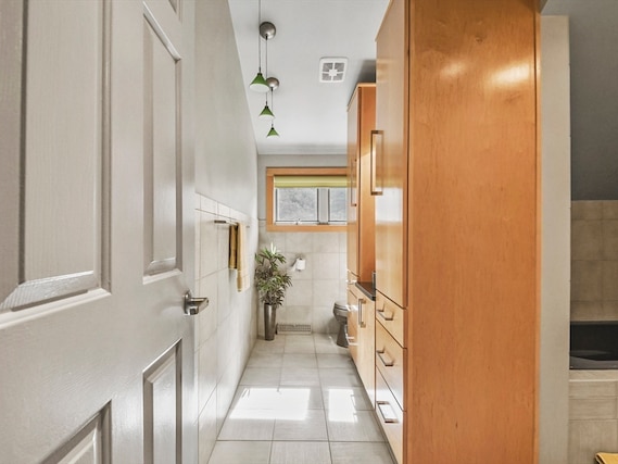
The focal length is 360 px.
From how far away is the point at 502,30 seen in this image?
5.16 ft

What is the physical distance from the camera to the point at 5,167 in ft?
1.27

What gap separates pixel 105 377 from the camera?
22.0 inches

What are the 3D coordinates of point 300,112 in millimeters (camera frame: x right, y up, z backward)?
(-90, 1213, -3684)

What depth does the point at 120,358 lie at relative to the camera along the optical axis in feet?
1.98

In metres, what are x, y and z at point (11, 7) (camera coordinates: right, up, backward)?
(-0.33, 0.25, -0.39)

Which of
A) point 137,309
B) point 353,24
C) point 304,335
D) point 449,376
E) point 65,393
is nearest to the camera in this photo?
point 65,393

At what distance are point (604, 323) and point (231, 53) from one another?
3.10m

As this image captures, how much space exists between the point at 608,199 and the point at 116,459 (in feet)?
9.65

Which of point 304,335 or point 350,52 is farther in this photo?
point 304,335

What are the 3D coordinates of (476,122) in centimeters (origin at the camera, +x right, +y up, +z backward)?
(71, 47, -157)

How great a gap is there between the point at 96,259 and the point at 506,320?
5.23ft

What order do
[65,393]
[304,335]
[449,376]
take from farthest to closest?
[304,335] → [449,376] → [65,393]

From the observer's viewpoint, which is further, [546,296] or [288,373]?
[288,373]

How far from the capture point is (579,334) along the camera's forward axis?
231 centimetres

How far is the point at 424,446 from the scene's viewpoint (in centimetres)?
155

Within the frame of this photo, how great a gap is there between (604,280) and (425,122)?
71.4 inches

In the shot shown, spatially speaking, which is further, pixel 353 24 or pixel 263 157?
pixel 263 157

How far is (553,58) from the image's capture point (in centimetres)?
161

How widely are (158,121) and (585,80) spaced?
2.15m

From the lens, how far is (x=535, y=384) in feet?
5.17

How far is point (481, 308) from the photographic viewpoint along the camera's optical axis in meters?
1.57

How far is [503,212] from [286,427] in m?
1.77
